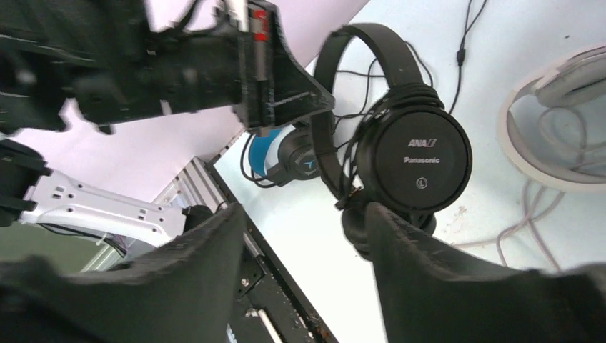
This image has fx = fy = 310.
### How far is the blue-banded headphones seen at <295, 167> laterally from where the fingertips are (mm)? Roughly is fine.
Roughly 17 millimeters to the left.

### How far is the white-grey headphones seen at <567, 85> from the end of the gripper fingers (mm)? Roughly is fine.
425 millimeters, roughly.

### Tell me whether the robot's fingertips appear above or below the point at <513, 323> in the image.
In the image, the robot's fingertips are above the point at <513, 323>.

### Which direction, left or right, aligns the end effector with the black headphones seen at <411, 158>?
Right, no doubt.

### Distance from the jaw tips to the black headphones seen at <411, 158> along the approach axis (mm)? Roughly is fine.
45 millimeters more.

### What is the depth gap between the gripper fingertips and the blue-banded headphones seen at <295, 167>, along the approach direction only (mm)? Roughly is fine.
Roughly 273 millimeters.

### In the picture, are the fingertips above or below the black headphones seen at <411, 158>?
In the picture, the fingertips are below the black headphones seen at <411, 158>.

